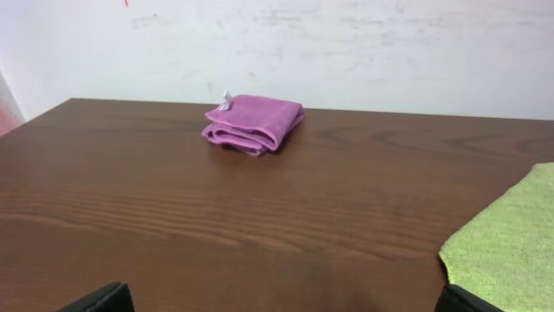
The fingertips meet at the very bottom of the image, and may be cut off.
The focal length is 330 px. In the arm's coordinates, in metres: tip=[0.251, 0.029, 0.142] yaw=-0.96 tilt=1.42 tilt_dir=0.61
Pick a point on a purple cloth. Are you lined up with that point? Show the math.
Purple cloth: pixel (251, 127)
Spot straight below the gripper: below the picture
Offset right in the picture ~ -0.043 m
Offset up in the picture ~ 0.356 m
Picture right, in the arm's axes = (cos(yaw), sin(yaw)) = (cos(-0.96), sin(-0.96)) = (0.574, -0.819)
Picture up, in the arm's axes = (-sin(yaw), cos(yaw)) = (0.819, 0.574)
Move = offset right * picture right + offset up * picture up = -0.043 * (0.574, -0.819) + 0.356 * (0.819, 0.574) = (0.267, 0.240) m
New position = tip + move = (0.251, 0.029) + (0.267, 0.240) = (0.518, 0.269) m
Length of the move = sqrt(0.267**2 + 0.240**2) = 0.359 m
Lined up (within 0.02 m)? 0.359 >= 0.02, so no
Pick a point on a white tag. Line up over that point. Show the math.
White tag: pixel (225, 105)
Spot straight below the gripper: below the picture
Offset right in the picture ~ -0.087 m
Offset up in the picture ~ 0.422 m
Picture right, in the arm's axes = (cos(yaw), sin(yaw)) = (cos(-0.96), sin(-0.96)) = (0.574, -0.819)
Picture up, in the arm's axes = (-sin(yaw), cos(yaw)) = (0.819, 0.574)
Move = offset right * picture right + offset up * picture up = -0.087 * (0.574, -0.819) + 0.422 * (0.819, 0.574) = (0.296, 0.313) m
New position = tip + move = (0.251, 0.029) + (0.296, 0.313) = (0.547, 0.342) m
Length of the move = sqrt(0.296**2 + 0.313**2) = 0.431 m
Lined up before moving (within 0.02 m)? 0.431 >= 0.02, so no
